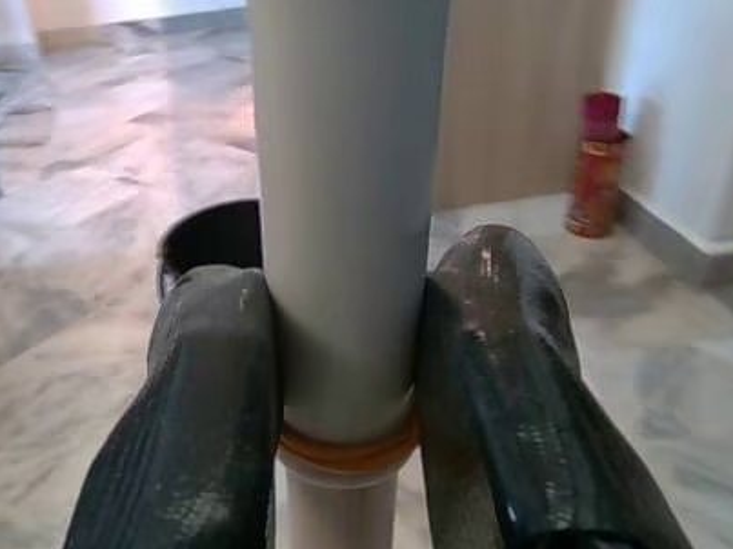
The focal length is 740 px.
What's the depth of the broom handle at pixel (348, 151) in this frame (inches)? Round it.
3 in.
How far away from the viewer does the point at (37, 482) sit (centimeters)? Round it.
105 cm.
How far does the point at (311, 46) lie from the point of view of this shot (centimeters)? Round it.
7 cm.
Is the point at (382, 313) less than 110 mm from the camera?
Yes.
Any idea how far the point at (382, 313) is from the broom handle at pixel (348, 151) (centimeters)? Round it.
2 cm.
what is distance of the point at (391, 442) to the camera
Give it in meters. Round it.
0.10 m.
